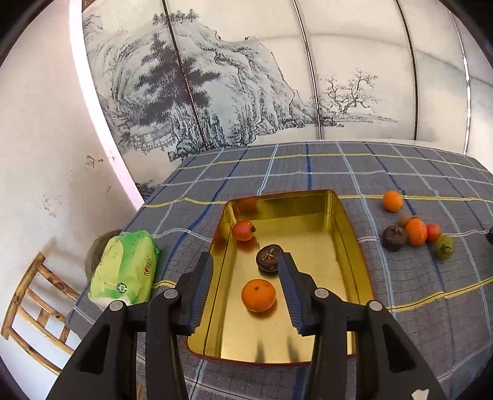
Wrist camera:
If the red fruit at 243,231 were moved to exactly where the painted landscape screen is, would it look smaller in the photo?
Answer: yes
Which sideways nudge to the red fruit at 243,231 is the risky one with the green tissue pack nearby, left or right from the camera's view?
Answer: left
Imagine wiping the image blank with a sideways stroke beginning at the right border. Does the gold tin at 346,222 vanish ahead of the centre point?
Answer: yes
If a spotlight crossed the photo starting at the left edge, would it light the single orange fruit at 393,201 after or before lighting the centre?
Answer: after
With view-space z negative in front of the camera, would the painted landscape screen or the dark brown fruit at 269,258 have a z of smaller magnitude? Answer the painted landscape screen or the dark brown fruit at 269,258.
Answer: the dark brown fruit
If the painted landscape screen and the green tissue pack swapped places, which way would the green tissue pack have to move across the image, left or right?
Answer: right
